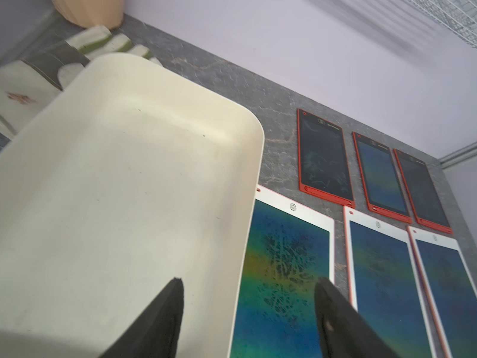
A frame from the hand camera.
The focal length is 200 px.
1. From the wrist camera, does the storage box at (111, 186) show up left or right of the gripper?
left
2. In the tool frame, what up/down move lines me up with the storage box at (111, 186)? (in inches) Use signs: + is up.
-1.9
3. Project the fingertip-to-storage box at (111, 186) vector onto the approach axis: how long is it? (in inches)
7.0
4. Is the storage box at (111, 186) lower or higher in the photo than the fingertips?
higher
